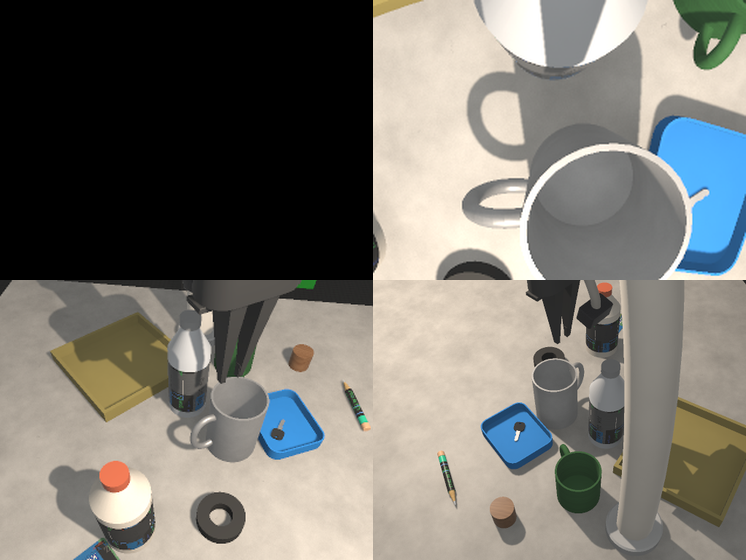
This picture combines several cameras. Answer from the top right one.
[request] depth of the mug at [594, 217]
(A) 257 mm
(B) 437 mm
[reply] A
[request] Give me the range from the camera to the tray at [725, 183].
(A) 549 mm
(B) 259 mm
[reply] B
[request] Looking at this photo, what's the depth of the spot at [522, 112]?
(A) 249 mm
(B) 407 mm
[reply] A
[request] What's the distance to the spot at [407, 279] from the camera position?
(A) 430 mm
(B) 262 mm
[reply] B
[request] The spot at [575, 200] or the spot at [623, 5], farther from camera?
(A) the spot at [575, 200]
(B) the spot at [623, 5]
[reply] A
